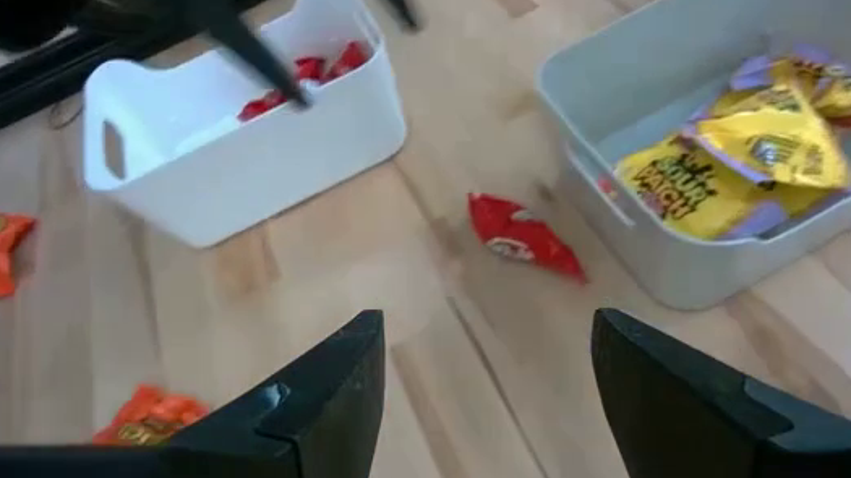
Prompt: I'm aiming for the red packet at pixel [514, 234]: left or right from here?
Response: Right.

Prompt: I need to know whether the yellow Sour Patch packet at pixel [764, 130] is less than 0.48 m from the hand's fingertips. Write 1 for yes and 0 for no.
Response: 1

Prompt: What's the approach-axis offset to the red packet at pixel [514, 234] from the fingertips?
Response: About 7.2 in.

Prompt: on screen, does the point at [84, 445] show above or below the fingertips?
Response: Below.

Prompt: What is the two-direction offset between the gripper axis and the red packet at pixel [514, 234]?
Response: 0.9 in right; 1.6 in down.

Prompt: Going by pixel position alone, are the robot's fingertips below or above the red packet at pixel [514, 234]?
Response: Below.

